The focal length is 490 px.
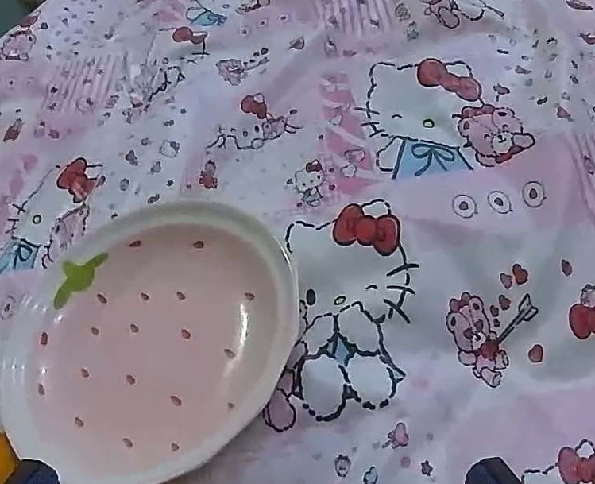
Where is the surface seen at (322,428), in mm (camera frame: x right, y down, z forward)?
(12, 88, 220)

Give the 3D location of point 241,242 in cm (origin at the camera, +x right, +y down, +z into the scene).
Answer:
(-3.5, 0.0, 30.2)

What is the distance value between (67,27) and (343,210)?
1.690 ft

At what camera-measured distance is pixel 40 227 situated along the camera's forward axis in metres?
0.37

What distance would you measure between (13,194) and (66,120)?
0.11 meters

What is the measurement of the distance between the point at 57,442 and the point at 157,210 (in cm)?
16.8

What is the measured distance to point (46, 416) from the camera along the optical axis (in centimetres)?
25.4

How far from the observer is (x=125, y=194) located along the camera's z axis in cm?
37.0

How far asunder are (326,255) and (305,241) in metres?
0.02

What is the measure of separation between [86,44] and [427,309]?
0.54m

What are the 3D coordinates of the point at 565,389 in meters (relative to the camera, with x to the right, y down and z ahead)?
(0.132, 0.066, 0.205)

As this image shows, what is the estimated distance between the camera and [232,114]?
1.295 feet

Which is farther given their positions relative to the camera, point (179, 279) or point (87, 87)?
point (87, 87)

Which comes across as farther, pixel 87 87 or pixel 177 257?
pixel 87 87

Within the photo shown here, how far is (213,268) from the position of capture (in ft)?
1.02

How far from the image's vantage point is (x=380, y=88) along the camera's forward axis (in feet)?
1.22

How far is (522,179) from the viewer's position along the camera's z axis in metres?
0.27

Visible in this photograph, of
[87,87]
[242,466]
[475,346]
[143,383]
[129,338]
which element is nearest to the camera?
[242,466]

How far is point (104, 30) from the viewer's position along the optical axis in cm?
58.0

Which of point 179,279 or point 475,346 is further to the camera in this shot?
point 179,279

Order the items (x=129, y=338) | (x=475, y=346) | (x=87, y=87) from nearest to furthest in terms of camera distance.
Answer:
(x=475, y=346)
(x=129, y=338)
(x=87, y=87)

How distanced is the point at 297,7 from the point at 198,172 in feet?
0.82

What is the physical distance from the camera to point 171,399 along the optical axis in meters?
0.26
